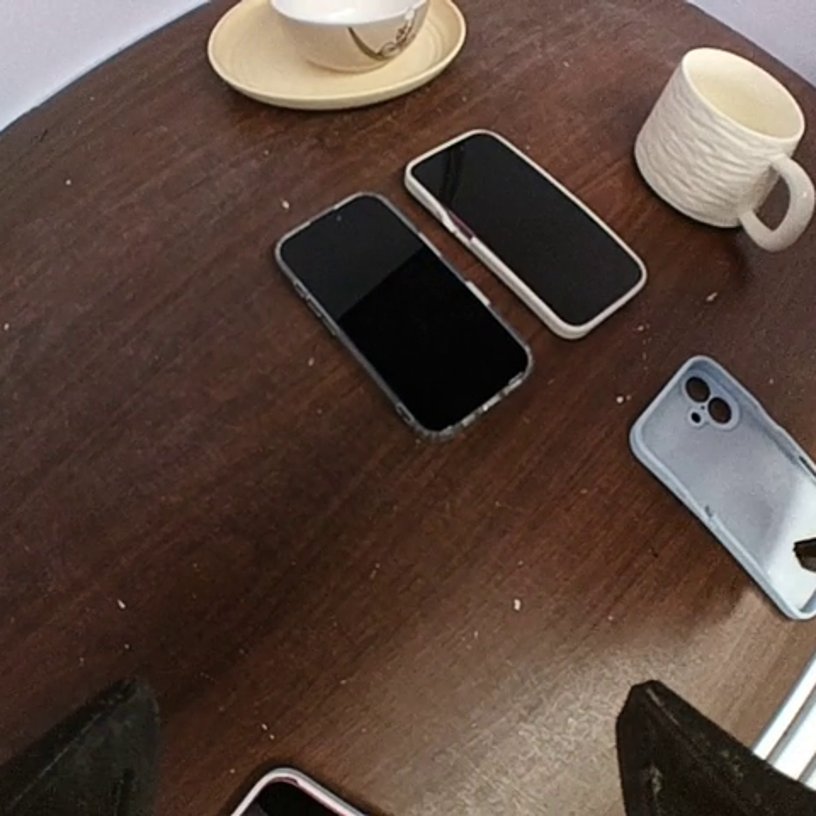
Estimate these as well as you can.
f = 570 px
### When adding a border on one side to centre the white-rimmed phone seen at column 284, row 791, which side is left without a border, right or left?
right

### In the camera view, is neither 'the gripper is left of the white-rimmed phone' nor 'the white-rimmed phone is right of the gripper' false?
no

